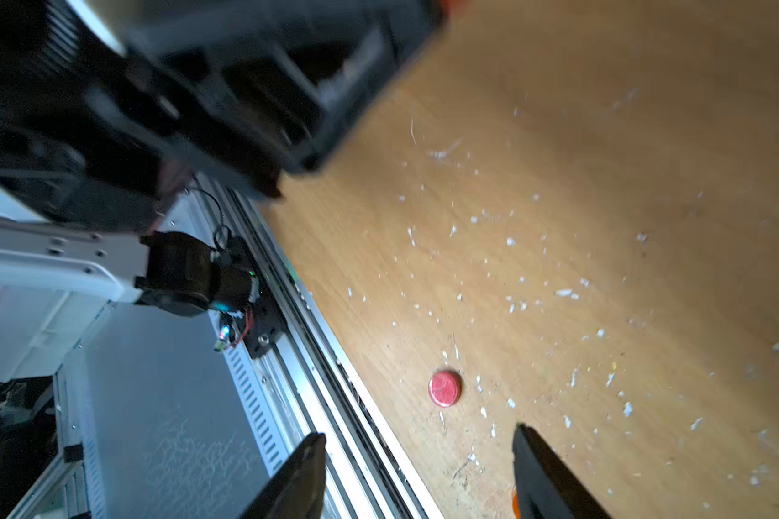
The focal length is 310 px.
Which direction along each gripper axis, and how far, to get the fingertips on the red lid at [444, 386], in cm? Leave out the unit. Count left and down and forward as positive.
(-3.3, 16.0, 17.8)

